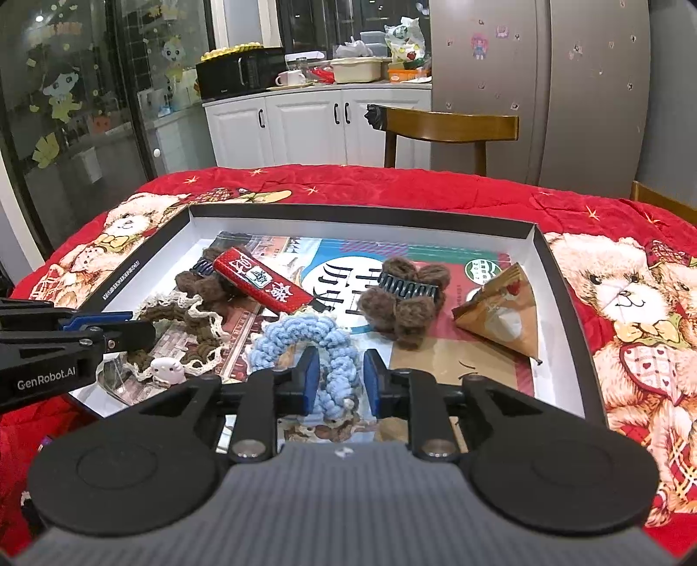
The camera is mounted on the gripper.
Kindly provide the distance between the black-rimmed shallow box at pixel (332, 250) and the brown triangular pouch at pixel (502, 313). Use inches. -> ~5.8 in
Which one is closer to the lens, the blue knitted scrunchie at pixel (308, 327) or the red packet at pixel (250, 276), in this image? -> The blue knitted scrunchie, by the look of it.
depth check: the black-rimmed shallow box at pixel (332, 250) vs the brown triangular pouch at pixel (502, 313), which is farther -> That would be the black-rimmed shallow box.
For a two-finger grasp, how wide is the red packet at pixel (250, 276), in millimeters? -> Just about 23 mm.
